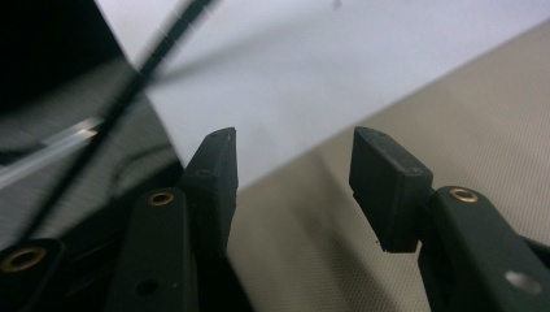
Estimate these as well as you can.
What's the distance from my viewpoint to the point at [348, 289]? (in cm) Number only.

10.2

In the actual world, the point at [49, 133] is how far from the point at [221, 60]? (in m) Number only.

1.204

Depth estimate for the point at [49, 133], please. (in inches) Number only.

41.5

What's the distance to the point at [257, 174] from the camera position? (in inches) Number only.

5.1

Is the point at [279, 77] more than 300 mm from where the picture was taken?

no

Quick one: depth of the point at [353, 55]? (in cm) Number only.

16.0

